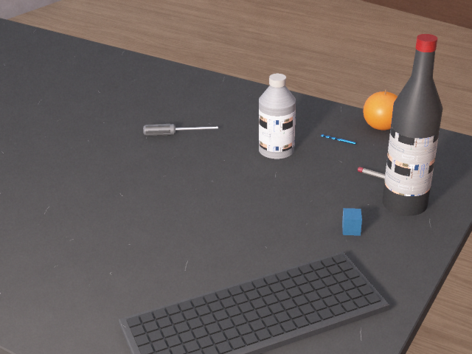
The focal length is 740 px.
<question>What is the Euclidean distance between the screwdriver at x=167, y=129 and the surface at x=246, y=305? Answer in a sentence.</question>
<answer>I'd say 520 millimeters.</answer>
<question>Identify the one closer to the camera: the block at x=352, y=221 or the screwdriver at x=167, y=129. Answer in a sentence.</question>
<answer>It looks like the block is nearer.</answer>
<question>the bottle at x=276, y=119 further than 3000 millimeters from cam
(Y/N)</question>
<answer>N</answer>
